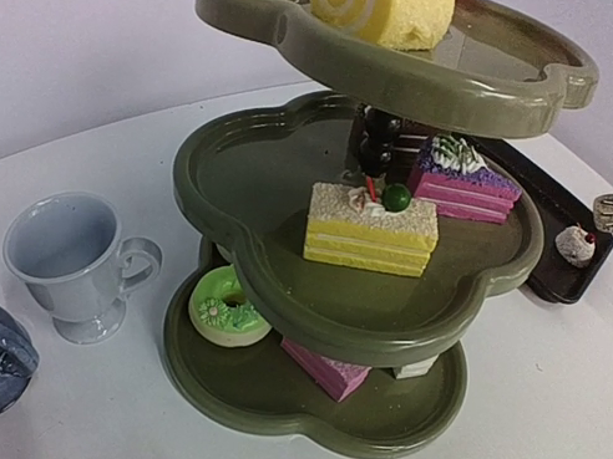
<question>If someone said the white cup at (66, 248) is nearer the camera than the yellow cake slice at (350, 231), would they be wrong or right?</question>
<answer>Wrong</answer>
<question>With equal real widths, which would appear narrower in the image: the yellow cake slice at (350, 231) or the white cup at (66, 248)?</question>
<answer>The white cup</answer>
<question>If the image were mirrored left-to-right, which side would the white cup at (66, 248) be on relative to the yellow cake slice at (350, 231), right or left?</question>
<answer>Right</answer>
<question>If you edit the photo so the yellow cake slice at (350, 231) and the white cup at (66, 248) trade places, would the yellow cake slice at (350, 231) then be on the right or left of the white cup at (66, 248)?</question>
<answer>Left</answer>
